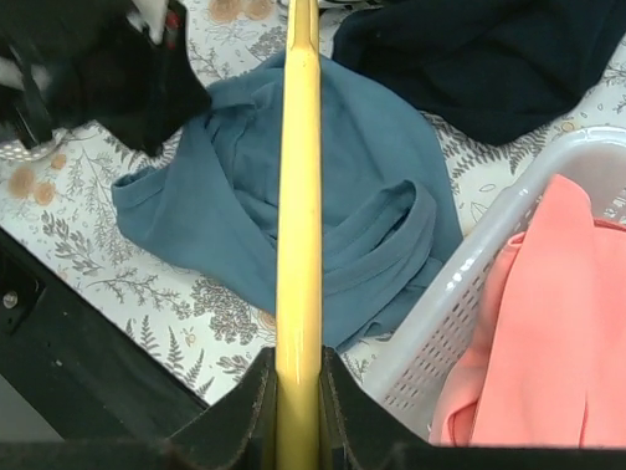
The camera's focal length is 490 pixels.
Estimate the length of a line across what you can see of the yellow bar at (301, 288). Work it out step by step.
Actual size ≈ 1.1 cm
Edge pixels: (277, 288), (321, 288)
Size in pixels = 321 - 277 = 44 px
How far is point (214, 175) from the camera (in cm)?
40.8
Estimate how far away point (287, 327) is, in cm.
12.0
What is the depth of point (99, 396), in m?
0.482
